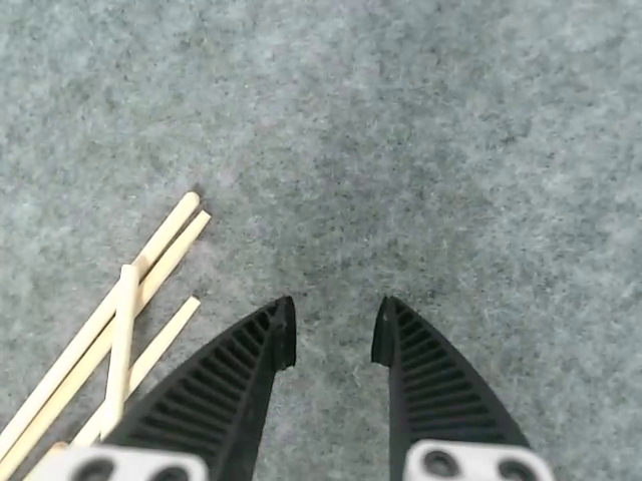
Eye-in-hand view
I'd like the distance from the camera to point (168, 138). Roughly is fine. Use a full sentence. Point (168, 138) lies at roughly 6 inches from the camera.
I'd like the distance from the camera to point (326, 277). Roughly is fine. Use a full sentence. Point (326, 277) lies at roughly 6 inches from the camera.
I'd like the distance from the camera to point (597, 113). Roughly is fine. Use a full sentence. Point (597, 113) lies at roughly 6 inches from the camera.
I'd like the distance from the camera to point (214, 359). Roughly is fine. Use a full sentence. Point (214, 359) lies at roughly 4 inches from the camera.
